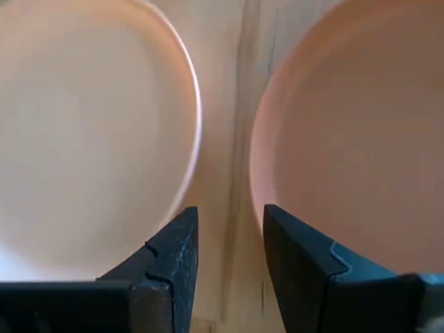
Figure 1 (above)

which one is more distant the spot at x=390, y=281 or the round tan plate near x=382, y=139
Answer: The round tan plate near x=382, y=139.
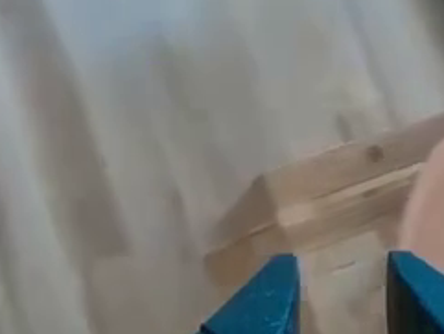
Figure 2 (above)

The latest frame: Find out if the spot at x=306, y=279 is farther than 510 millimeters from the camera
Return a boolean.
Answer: False
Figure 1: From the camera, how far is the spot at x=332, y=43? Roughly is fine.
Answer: 167 millimeters.
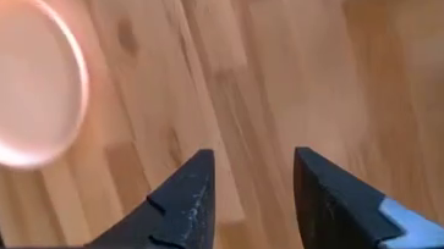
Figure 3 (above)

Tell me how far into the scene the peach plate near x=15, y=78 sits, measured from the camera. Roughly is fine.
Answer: 428 millimeters.
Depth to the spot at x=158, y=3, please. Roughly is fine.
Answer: 363 millimeters.
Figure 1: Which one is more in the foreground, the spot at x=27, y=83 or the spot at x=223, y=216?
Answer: The spot at x=223, y=216.
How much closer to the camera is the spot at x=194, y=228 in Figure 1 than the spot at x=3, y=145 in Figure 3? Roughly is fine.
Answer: 365 millimeters.
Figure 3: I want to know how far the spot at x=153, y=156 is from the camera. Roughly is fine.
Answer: 404 millimeters.
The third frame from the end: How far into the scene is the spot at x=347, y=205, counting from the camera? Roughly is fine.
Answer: 154 millimeters.
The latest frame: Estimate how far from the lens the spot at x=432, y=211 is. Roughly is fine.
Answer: 341 millimeters.
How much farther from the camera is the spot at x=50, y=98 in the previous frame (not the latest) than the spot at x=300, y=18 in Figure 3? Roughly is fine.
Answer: 119 millimeters.
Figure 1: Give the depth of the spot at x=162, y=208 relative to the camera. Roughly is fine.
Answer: 156 millimeters.
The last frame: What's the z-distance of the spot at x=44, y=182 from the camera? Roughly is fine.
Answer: 453 millimeters.
